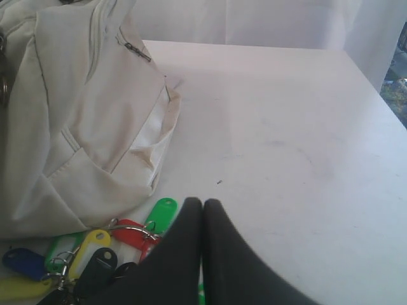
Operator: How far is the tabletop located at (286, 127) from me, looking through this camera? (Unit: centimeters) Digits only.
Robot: 44.7
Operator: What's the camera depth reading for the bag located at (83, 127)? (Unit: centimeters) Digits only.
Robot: 29.6
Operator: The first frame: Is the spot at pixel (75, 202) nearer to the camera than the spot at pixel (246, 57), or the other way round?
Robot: spot at pixel (75, 202)
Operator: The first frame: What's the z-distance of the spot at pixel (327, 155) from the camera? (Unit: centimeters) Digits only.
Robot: 40.0
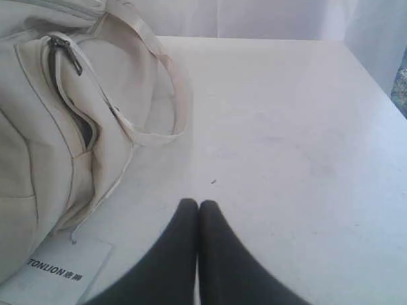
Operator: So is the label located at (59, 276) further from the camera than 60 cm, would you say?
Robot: No.
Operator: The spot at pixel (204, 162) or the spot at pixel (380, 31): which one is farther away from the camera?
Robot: spot at pixel (380, 31)
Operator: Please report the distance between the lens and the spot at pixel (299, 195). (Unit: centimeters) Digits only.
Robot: 34.6
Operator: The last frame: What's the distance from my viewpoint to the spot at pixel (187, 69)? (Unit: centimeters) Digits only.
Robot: 57.2
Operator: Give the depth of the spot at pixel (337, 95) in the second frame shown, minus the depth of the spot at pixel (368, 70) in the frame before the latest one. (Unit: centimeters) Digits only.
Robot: -25.8
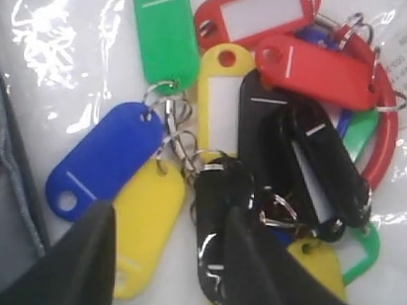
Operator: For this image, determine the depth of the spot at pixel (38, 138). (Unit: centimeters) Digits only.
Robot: 16.8
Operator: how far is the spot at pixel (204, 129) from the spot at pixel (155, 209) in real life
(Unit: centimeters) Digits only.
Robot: 3.3
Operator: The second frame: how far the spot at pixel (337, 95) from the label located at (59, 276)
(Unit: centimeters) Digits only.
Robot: 43.7
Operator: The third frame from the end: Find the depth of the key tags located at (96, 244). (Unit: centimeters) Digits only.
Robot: 27.7
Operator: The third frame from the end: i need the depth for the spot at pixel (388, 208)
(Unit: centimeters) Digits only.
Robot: 33.3
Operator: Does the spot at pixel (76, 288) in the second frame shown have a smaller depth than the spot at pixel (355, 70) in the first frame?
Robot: Yes.
